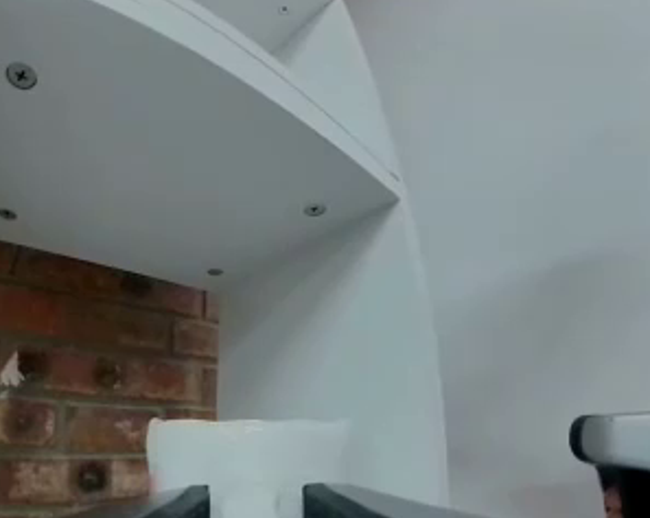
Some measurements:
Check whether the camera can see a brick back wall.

yes

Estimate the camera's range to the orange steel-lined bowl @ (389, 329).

no orange steel-lined bowl in view

